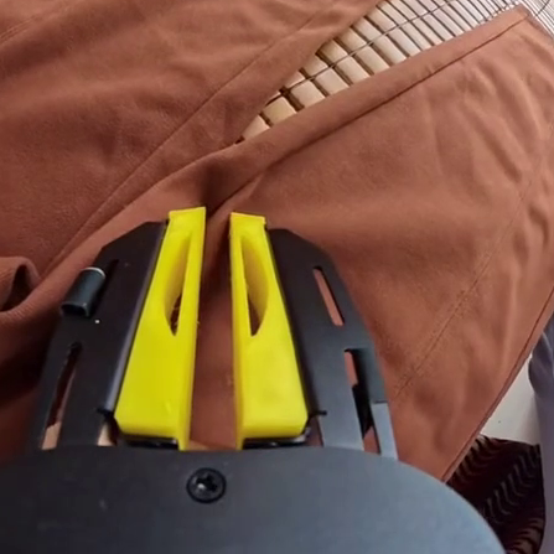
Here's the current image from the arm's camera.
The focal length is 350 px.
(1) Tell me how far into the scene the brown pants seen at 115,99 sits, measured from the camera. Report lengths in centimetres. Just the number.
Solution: 17
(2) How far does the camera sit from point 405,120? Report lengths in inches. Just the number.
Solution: 9
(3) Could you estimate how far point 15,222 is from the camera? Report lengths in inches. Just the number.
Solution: 6
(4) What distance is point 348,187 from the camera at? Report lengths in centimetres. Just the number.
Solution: 21
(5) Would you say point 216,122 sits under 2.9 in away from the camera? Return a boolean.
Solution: False
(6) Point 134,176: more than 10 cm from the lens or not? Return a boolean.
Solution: True
